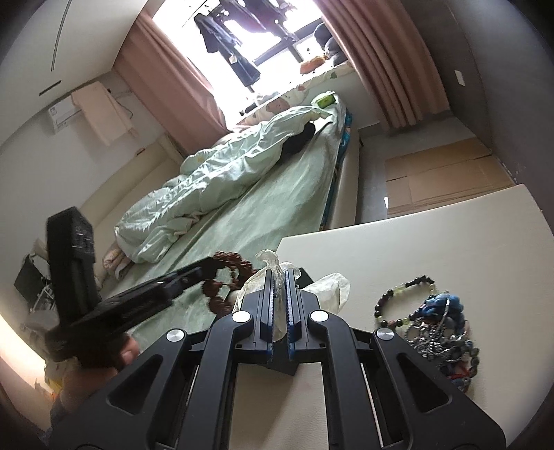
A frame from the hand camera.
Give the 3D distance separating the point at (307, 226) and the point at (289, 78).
Approximately 222.9 cm
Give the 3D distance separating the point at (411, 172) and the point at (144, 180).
Approximately 243.5 cm
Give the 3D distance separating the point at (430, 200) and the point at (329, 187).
Approximately 51.6 cm
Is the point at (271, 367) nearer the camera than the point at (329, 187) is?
Yes
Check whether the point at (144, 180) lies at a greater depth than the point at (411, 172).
Yes
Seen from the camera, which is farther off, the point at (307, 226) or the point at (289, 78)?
The point at (289, 78)
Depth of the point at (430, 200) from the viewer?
Approximately 76.2 cm
